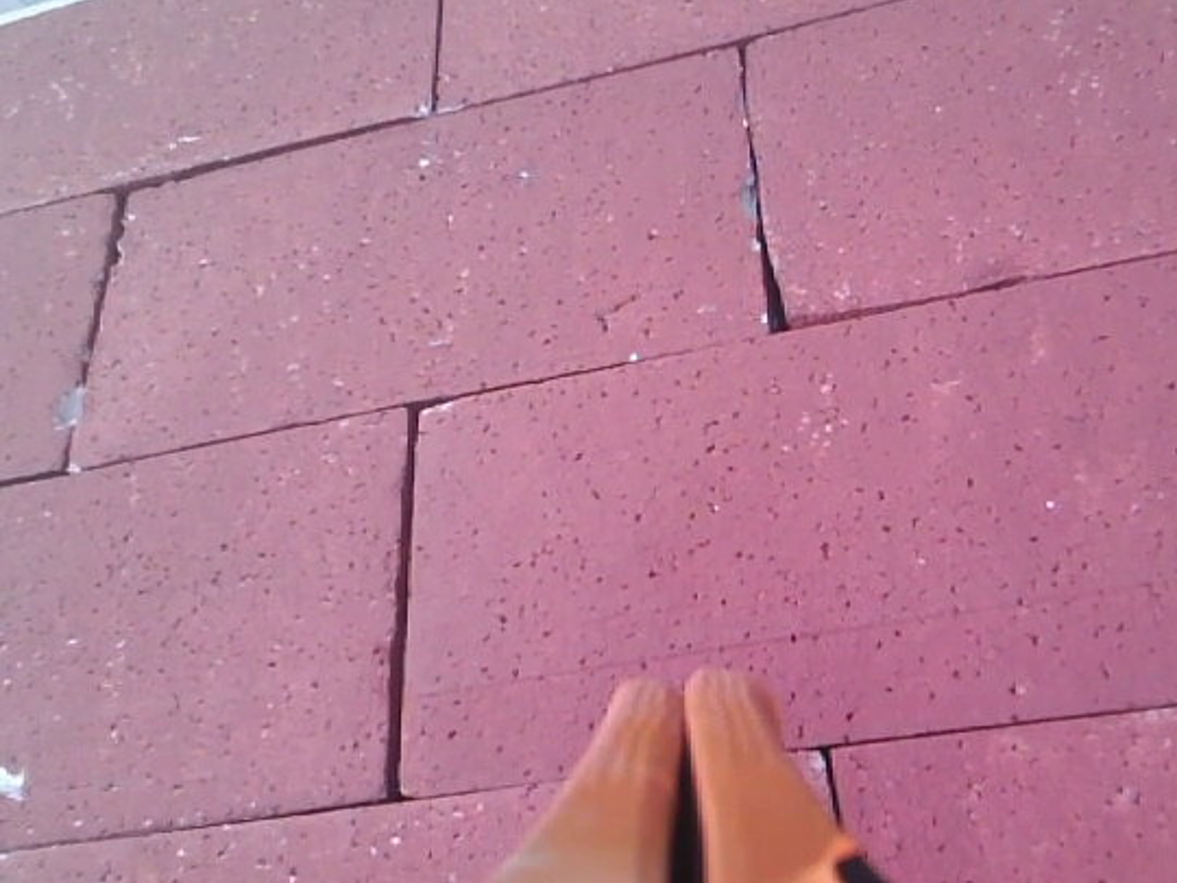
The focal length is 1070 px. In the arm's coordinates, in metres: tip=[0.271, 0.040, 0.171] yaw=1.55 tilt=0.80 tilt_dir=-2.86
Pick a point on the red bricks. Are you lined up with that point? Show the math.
Red bricks: at (851, 519)
Going straight down, the gripper lands at: (859, 842)
Gap right in the image ≈ 0.001 m
Gap up in the image ≈ 0.082 m
Image right, in the arm's axes = (cos(yaw), sin(yaw)) = (cos(1.55), sin(1.55)) = (0.021, 1.000)
Image up, in the arm's axes = (-sin(yaw), cos(yaw)) = (-1.000, 0.021)
Move = gap right × image right + gap up × image up = 0.001 × (0.021, 1.000) + 0.082 × (-1.000, 0.021) = (-0.082, 0.003) m
New position = tip + move = (0.271, 0.040) + (-0.082, 0.003) = (0.189, 0.043) m
Distance to move = √((-0.082)² + 0.003²) = 0.082 m
Lined up (within 0.02 m)? 0.082 ≥ 0.02, so no
